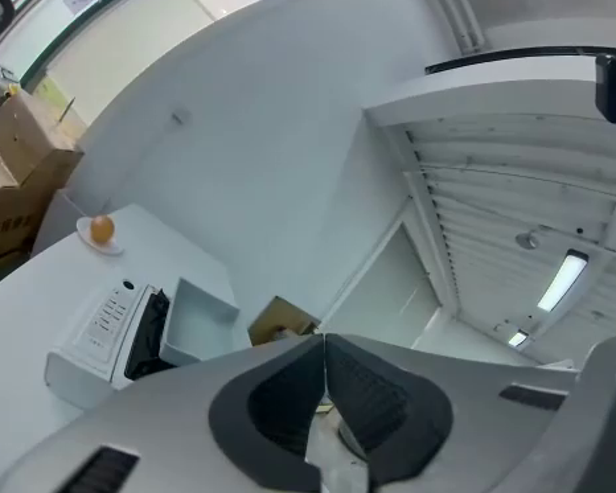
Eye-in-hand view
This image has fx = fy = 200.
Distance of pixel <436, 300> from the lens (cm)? around 405.7 cm
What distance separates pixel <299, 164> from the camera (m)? around 1.363 m
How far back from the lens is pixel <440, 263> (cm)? around 285.8 cm
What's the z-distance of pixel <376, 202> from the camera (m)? around 1.841 m
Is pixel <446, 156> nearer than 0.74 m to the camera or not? no
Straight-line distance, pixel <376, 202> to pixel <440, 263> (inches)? around 77.0 in
